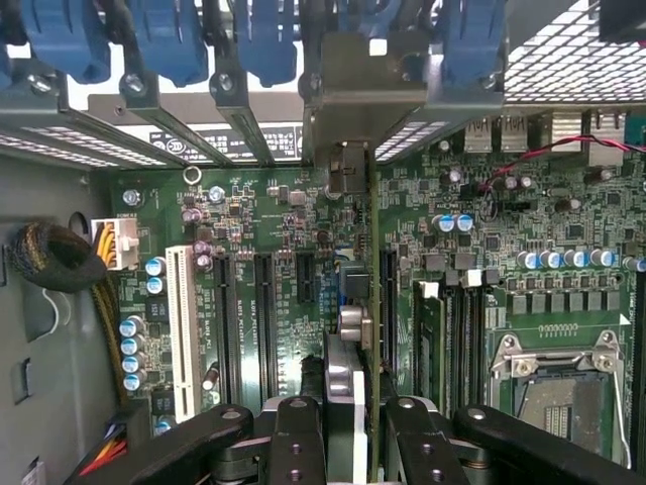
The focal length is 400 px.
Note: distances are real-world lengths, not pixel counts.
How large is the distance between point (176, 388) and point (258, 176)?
0.364 ft

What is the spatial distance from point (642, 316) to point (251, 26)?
244mm

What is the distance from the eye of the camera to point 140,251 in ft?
0.647

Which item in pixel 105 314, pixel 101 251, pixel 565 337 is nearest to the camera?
pixel 101 251

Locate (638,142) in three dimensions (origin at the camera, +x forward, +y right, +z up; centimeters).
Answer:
(20.3, 16.4, 5.4)

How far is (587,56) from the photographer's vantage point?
0.380 ft

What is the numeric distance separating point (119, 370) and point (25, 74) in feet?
0.518

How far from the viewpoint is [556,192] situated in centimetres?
20.5

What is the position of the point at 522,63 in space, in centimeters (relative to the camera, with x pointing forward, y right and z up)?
(12.1, 6.2, 5.7)

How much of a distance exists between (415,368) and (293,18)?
0.587 ft

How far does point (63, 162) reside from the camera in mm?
156

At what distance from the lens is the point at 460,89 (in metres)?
0.092

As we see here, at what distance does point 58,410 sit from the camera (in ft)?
0.527

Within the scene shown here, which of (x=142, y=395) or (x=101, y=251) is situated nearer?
(x=101, y=251)

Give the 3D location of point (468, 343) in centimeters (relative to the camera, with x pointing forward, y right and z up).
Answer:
(21.0, 7.8, -5.1)

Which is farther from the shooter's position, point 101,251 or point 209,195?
point 209,195

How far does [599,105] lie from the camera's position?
168mm

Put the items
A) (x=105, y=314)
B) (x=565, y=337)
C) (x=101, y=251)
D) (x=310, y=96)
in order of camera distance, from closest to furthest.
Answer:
(x=310, y=96) < (x=101, y=251) < (x=105, y=314) < (x=565, y=337)

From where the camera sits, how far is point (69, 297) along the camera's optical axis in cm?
16.6

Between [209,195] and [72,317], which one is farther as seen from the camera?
[209,195]

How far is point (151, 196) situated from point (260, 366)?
0.101 m

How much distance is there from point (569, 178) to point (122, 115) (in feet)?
0.690

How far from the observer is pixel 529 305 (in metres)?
0.208
